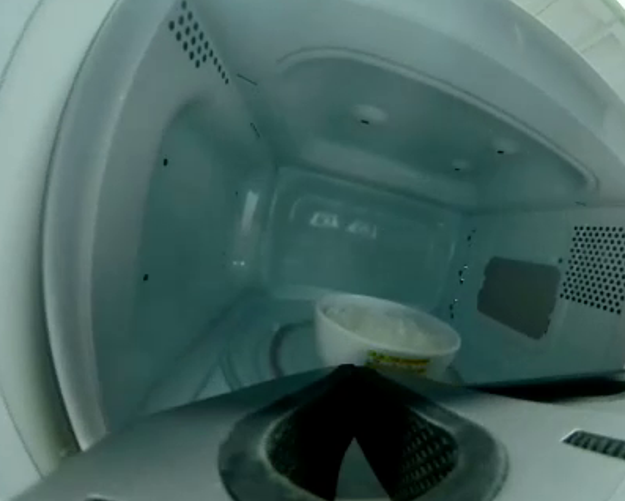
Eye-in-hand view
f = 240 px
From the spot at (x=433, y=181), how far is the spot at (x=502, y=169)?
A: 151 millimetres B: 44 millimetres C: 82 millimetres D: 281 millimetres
C
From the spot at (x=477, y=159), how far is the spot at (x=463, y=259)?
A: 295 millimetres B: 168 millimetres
B
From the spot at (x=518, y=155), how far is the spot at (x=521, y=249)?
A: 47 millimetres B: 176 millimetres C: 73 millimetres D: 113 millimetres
D
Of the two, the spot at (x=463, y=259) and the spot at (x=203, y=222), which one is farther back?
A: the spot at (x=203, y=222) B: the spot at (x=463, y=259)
B
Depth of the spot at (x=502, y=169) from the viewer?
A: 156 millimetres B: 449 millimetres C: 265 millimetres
A
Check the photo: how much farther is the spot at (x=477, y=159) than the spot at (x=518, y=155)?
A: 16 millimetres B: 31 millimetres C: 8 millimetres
B
